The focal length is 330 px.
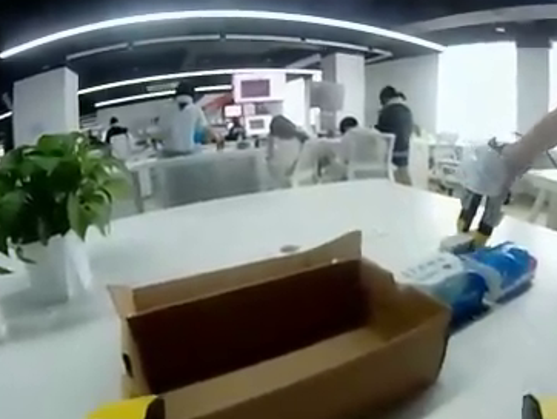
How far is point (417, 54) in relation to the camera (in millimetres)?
5529

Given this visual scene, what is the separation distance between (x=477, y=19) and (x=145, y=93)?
6.133m

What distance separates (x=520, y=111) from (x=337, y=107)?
2936 millimetres

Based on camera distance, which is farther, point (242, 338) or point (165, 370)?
point (242, 338)

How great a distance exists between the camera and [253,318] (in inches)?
13.65

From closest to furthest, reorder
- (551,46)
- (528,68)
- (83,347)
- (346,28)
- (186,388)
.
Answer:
1. (186,388)
2. (83,347)
3. (551,46)
4. (528,68)
5. (346,28)

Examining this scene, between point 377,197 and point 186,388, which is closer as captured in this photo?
point 186,388

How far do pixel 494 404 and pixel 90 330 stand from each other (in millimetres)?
549

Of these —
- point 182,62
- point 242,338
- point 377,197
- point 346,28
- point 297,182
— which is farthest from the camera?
point 182,62

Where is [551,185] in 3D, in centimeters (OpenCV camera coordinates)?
(186.9, -25.5, 169.1)

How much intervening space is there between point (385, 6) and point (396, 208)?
195.11 inches

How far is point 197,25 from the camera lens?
15.214 feet

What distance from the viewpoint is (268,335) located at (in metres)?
0.355

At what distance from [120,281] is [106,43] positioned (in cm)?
551.9

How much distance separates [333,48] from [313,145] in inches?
174.20

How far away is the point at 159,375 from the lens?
0.304m

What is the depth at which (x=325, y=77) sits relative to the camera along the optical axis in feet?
21.502

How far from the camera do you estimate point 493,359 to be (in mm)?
288

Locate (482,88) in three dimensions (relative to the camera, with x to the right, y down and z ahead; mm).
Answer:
(3266, -2200, 4458)

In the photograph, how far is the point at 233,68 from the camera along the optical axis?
261.07 inches

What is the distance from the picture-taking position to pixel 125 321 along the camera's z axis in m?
0.289

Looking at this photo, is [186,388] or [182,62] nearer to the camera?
[186,388]

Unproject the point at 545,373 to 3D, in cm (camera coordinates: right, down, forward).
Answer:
(29.9, 17.9, 24.2)
